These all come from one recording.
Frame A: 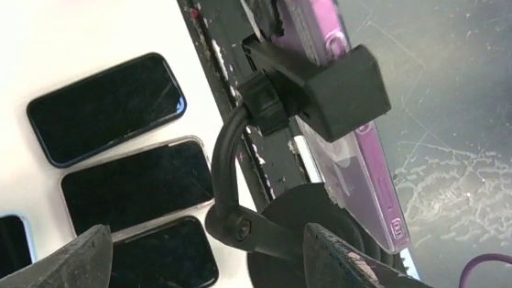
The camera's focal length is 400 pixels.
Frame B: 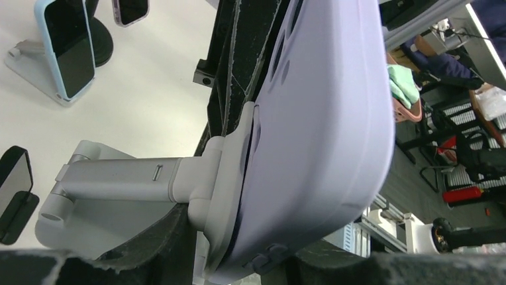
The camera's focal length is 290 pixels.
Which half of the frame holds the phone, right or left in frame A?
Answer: left
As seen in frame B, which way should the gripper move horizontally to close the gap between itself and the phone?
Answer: left
